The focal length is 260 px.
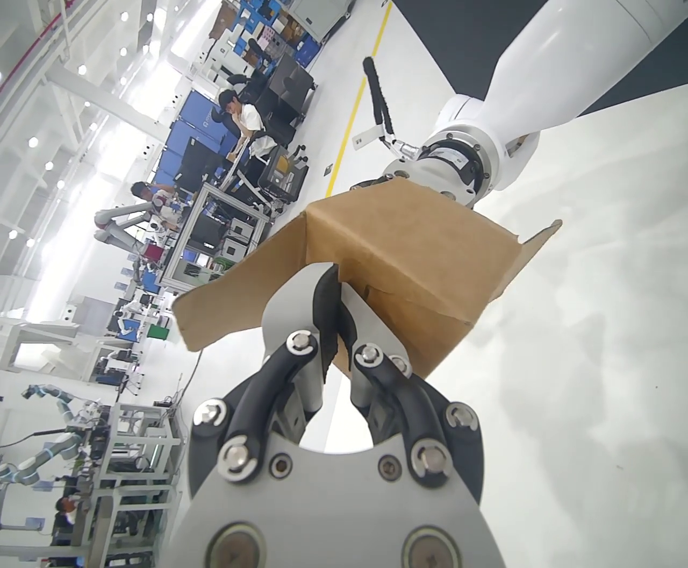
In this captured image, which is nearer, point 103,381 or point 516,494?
point 516,494

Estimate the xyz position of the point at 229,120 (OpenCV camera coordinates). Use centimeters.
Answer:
(-145.2, -228.6, 342.8)

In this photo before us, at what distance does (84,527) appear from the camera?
250.5cm

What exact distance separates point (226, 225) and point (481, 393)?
346.6cm

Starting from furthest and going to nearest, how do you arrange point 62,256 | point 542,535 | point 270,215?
point 62,256
point 270,215
point 542,535

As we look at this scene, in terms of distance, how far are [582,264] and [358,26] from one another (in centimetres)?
508.8

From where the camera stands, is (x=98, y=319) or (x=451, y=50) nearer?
(x=451, y=50)

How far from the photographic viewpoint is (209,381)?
310.7 centimetres

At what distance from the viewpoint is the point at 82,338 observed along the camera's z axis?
6.678m

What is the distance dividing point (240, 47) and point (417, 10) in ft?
14.674

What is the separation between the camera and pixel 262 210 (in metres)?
3.303

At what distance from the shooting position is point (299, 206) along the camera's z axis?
2.866m

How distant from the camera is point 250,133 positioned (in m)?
2.890

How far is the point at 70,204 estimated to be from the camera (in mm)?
5906

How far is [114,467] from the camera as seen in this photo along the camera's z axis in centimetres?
280.6

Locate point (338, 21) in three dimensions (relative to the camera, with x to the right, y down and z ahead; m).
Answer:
(0.052, -4.952, 4.484)

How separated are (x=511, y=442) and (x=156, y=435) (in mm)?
4025
